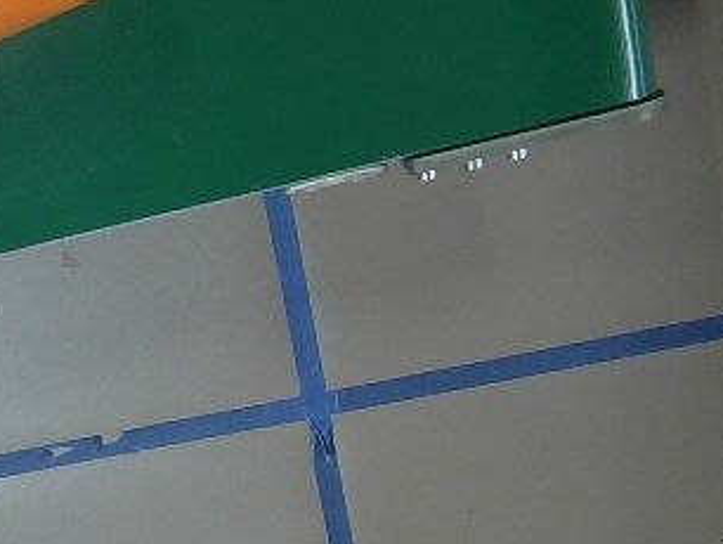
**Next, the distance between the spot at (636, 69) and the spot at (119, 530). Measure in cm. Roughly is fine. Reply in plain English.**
The direct distance between the spot at (636, 69) and the spot at (119, 530) works out to 27 centimetres.

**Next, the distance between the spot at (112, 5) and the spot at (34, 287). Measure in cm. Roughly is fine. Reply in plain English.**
The direct distance between the spot at (112, 5) and the spot at (34, 287) works out to 13 centimetres.

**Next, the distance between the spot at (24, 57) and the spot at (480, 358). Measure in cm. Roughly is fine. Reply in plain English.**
The direct distance between the spot at (24, 57) and the spot at (480, 358) works out to 21 centimetres.

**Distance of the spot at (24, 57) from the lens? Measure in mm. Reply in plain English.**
From where the picture was taken, the spot at (24, 57) is about 326 millimetres away.

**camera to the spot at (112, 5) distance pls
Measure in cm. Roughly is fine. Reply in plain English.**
Measured from the camera, the spot at (112, 5) is 33 centimetres away.

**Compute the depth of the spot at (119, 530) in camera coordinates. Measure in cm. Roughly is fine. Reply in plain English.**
The camera is separated from the spot at (119, 530) by 45 centimetres.

